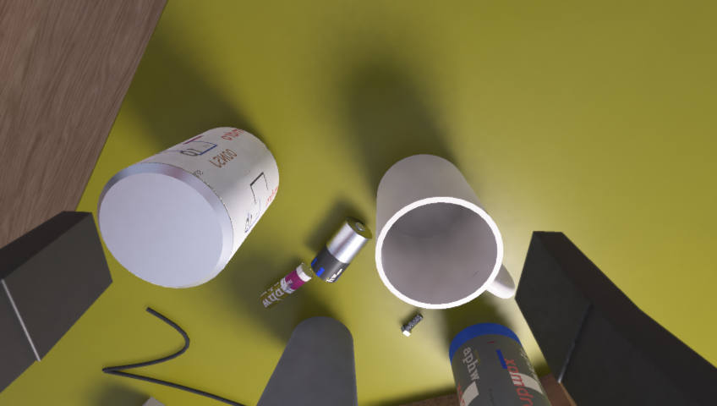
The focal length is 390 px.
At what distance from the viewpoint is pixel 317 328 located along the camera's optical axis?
1.097 ft

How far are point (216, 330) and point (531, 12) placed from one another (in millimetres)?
365

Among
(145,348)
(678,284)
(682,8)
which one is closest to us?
(682,8)

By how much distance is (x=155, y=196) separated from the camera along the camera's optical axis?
0.651 ft

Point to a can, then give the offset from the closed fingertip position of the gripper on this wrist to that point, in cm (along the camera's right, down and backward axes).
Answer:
(188, 206), offset (-7.6, -1.1, -10.5)

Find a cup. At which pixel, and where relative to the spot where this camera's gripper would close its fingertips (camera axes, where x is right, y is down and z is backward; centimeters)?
[314, 367], offset (-2.1, 10.8, -19.2)

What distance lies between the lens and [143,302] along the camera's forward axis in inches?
14.11

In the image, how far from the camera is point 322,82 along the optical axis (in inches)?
11.03

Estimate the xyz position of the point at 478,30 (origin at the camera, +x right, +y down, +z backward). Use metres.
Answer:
(0.081, -0.117, -0.263)

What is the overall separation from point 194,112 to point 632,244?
0.359 m

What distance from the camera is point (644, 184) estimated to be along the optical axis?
0.967 feet

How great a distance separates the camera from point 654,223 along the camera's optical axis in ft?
1.002

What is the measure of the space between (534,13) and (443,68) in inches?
2.62

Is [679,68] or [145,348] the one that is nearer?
[679,68]

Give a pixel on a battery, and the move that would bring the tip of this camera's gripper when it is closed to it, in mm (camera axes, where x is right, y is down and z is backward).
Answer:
(341, 249), offset (-2, 23, -205)

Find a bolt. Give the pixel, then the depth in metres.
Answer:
[411,325], 0.343 metres

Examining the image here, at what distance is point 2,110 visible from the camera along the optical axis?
0.982 metres

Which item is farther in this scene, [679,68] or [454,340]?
[454,340]

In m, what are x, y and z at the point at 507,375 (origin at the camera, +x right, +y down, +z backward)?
(0.111, 0.128, -0.290)

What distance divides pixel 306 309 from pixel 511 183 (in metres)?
0.205

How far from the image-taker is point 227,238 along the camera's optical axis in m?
0.207

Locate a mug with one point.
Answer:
[436,236]
